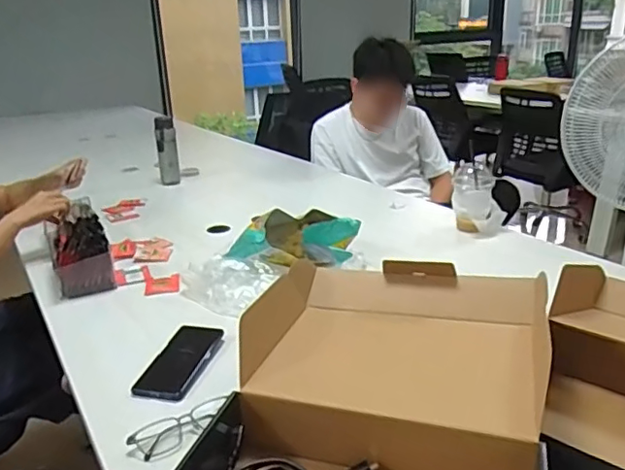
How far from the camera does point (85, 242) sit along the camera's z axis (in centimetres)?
109.5

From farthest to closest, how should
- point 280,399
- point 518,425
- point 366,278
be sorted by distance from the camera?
point 366,278
point 280,399
point 518,425

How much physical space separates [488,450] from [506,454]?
1.7cm

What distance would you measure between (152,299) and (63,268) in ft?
0.56

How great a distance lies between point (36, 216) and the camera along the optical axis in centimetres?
124.9

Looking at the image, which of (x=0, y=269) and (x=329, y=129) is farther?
(x=329, y=129)

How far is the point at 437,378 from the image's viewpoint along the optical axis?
2.210 feet

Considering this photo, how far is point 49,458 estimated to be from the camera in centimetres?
168.8

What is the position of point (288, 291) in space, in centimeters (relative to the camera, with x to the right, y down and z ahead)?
(-3.4, 8.1, 80.5)

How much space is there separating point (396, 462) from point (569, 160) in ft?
3.73

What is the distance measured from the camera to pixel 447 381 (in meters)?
0.66

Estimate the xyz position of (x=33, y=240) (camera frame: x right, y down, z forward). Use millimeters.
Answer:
(-624, 12, 1259)

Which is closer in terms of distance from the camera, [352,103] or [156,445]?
[156,445]

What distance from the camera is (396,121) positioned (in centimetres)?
202.6

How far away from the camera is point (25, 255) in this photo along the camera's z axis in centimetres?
126.4

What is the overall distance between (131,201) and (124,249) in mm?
391

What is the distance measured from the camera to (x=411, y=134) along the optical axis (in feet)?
6.70

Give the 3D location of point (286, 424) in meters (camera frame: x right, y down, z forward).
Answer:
(-0.029, 0.214, 0.634)

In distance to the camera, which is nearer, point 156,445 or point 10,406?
point 156,445

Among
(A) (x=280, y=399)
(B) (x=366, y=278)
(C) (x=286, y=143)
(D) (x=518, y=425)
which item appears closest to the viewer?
(D) (x=518, y=425)

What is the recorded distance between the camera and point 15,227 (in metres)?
1.22

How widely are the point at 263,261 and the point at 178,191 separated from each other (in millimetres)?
758

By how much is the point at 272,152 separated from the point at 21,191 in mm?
832
